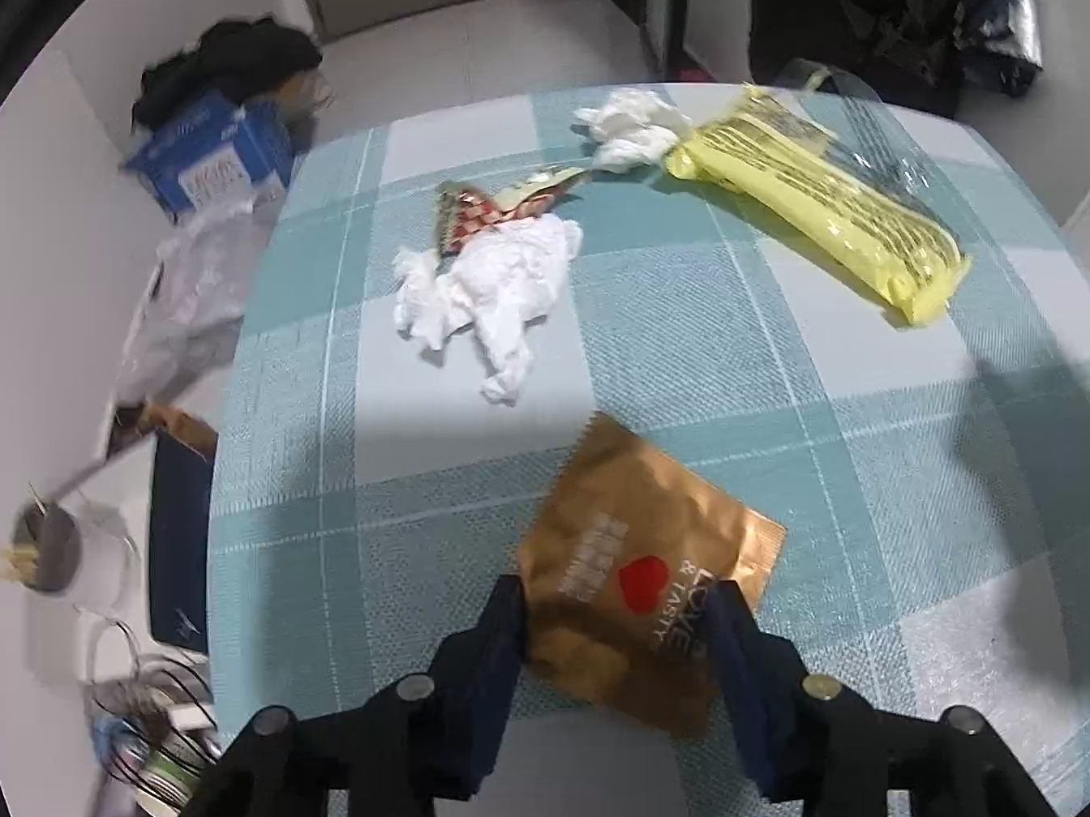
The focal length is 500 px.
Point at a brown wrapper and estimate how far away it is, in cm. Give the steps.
Pixel: (622, 554)
Opposite edges: (578, 697), (701, 479)
Apparent size = √((701 − 578)² + (697 − 479)²) = 250 px
Real size ≈ 6.0 cm
Distance from the camera = focal length × real size / apparent size = 500 × 6.0 / 250 = 12.0 cm
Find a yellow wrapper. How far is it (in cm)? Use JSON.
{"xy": [761, 151], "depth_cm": 15.6}
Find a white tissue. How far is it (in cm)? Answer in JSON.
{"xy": [504, 280], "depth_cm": 12.9}
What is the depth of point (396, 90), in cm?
95.1
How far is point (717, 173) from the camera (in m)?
0.154
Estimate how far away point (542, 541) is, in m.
0.113
